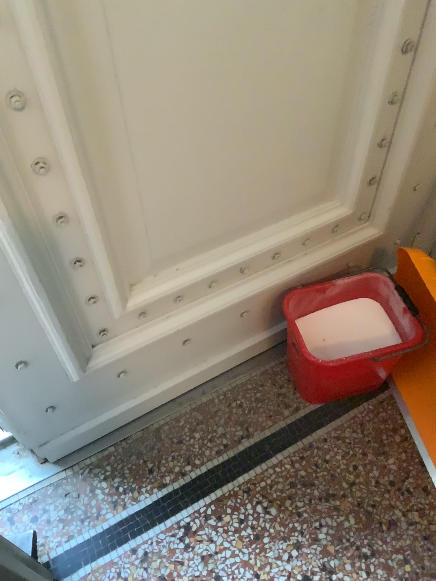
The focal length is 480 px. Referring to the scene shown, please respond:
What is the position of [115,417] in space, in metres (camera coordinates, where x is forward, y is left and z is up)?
(1.27, 0.27, -0.35)

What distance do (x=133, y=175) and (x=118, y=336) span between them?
40cm

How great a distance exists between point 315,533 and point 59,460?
0.66 metres

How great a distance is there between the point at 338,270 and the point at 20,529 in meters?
1.02

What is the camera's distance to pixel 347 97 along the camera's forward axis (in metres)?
0.95

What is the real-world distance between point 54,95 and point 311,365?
32.0 inches

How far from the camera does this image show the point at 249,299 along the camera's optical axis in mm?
1226

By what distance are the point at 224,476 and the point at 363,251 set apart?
28.5 inches

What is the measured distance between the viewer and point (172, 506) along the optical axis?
117 centimetres

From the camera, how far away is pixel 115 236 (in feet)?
2.94

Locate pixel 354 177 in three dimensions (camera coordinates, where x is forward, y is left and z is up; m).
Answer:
(1.10, -0.31, 0.25)

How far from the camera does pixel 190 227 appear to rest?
968 mm

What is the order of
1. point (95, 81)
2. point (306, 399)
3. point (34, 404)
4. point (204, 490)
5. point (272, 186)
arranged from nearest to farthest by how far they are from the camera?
point (95, 81) → point (272, 186) → point (34, 404) → point (204, 490) → point (306, 399)

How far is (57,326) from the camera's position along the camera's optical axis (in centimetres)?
92

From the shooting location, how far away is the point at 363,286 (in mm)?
1299

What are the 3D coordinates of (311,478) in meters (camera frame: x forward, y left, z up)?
(1.19, -0.23, -0.48)

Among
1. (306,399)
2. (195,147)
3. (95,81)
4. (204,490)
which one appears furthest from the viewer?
(306,399)

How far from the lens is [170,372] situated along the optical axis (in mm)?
1272

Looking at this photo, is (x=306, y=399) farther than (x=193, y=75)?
Yes

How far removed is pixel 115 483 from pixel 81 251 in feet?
2.13

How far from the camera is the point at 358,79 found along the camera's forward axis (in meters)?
0.93

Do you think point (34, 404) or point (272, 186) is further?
point (34, 404)

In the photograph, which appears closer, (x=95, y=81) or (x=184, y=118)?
(x=95, y=81)
